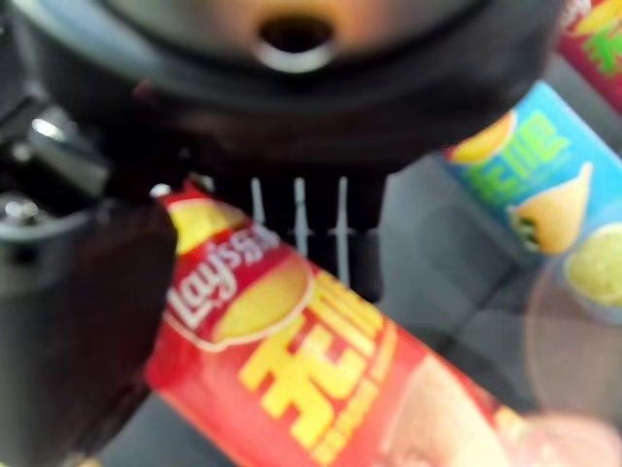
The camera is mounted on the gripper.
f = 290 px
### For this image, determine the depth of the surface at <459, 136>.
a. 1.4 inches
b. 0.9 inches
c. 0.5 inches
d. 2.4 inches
d

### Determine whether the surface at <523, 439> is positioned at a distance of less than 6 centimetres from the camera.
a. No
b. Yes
a

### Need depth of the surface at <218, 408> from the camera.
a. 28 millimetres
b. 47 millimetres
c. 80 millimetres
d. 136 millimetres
c

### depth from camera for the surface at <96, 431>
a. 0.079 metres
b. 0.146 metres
a

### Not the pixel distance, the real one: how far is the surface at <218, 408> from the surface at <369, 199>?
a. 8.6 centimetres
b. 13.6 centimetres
a

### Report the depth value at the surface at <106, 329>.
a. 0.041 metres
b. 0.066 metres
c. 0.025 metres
b

